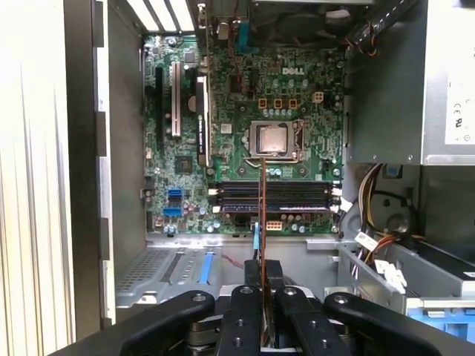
the CPU socket at column 274, row 140 width across: 0.047 m
measured distance the CPU socket at column 274, row 140 to the green motherboard at column 276, row 96: 0.055 m
the CPU socket at column 274, row 140 len: 0.073 m
